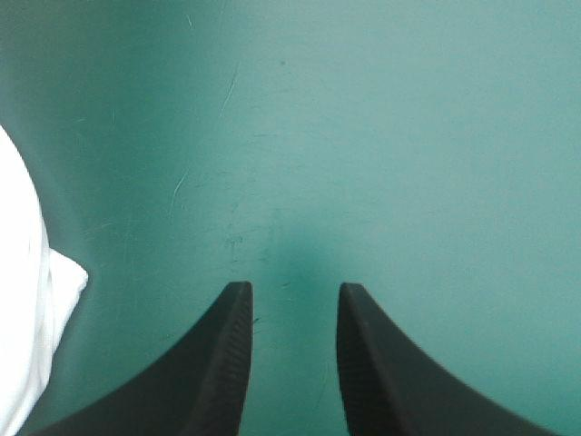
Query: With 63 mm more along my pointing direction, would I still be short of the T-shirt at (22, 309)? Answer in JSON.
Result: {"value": true}
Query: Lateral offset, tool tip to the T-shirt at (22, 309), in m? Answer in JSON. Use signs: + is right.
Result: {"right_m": -0.181}
